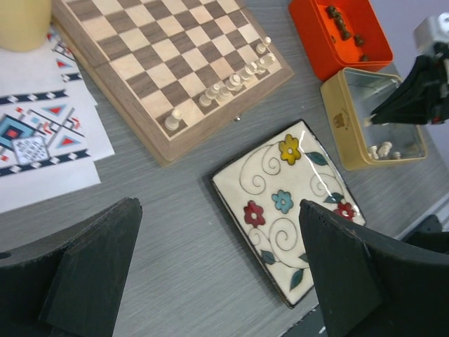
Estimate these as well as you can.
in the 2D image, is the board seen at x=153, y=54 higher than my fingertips yes
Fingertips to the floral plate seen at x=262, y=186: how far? 25.8 cm
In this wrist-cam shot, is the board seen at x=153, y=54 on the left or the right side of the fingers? left
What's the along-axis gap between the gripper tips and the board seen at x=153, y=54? 27.0 cm
